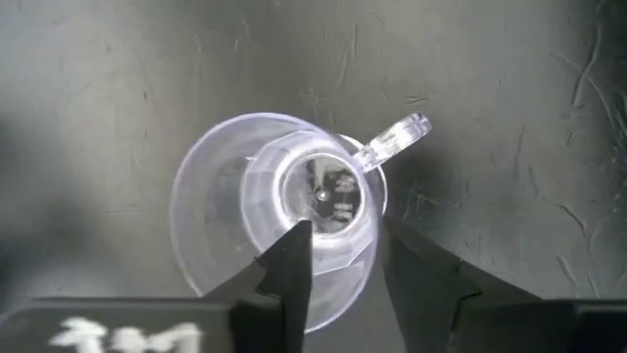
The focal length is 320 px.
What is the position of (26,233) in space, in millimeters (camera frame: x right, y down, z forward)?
(-243, 47, 265)

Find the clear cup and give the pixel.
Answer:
(284, 216)

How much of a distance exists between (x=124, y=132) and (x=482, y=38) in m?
0.232

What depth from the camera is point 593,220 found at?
148 mm

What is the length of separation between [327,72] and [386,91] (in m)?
0.035

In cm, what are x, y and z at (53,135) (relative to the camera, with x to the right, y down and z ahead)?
(-20.5, -3.3, 24.5)

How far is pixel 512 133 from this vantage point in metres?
0.154

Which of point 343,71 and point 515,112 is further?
point 343,71

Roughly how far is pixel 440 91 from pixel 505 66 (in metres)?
0.031

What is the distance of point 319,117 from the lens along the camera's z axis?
18.2 centimetres

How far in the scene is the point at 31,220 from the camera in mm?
262

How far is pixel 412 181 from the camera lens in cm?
17.0

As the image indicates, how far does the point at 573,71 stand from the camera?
145 millimetres

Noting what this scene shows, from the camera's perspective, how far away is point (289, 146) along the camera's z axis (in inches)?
4.71

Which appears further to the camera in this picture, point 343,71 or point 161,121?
point 161,121

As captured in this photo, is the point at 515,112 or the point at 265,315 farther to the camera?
the point at 515,112

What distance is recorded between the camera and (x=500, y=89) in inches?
6.08

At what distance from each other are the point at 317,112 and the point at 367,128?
30mm
